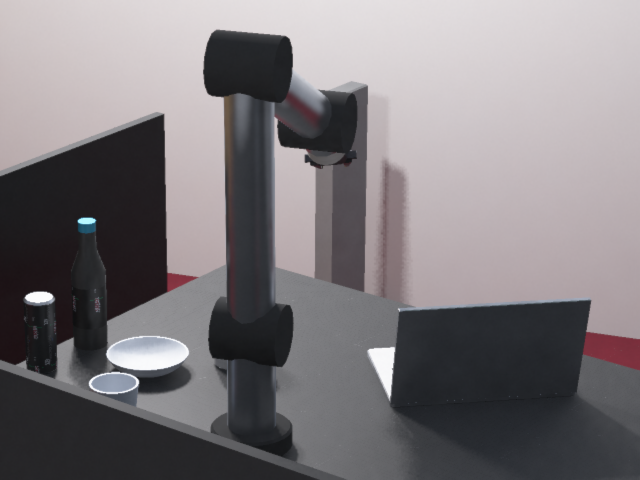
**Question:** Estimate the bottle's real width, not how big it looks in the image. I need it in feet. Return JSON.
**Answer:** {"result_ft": 0.2}

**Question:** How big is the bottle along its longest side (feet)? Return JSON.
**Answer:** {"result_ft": 0.8}

